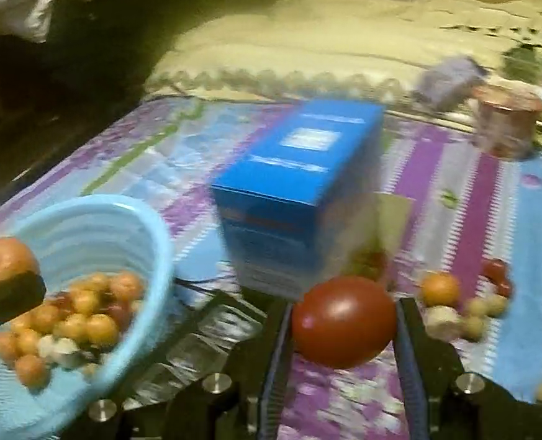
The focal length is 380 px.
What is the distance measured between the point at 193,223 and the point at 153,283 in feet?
0.801

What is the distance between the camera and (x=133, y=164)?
2.393 ft

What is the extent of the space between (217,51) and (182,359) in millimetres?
929

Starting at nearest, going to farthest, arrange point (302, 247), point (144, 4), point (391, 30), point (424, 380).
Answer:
point (424, 380), point (302, 247), point (391, 30), point (144, 4)

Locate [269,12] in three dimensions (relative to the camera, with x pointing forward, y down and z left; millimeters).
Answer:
(1332, -801, 32)

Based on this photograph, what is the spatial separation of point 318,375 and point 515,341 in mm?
202

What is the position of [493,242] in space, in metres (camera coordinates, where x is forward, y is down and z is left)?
(0.423, 0.029, -0.278)

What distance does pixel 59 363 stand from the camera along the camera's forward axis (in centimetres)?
37.2

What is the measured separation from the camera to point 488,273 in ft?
1.245

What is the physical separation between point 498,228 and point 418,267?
0.466ft

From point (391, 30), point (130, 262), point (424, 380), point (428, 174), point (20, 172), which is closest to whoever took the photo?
point (424, 380)

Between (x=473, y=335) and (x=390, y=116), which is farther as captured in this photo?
(x=390, y=116)

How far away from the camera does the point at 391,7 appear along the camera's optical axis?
113.1 cm

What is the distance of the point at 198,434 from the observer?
0.066 meters

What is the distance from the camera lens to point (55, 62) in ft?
3.541

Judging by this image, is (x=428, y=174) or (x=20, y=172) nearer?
(x=428, y=174)

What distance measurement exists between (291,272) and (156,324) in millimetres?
120

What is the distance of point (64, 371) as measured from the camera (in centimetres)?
38.2

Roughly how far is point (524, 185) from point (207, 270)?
48.5 centimetres

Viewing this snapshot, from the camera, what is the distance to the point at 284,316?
0.110 meters

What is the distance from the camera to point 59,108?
4.284ft

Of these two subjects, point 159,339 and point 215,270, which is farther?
point 215,270

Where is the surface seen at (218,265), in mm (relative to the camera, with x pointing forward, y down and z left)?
(480, 57, 68)
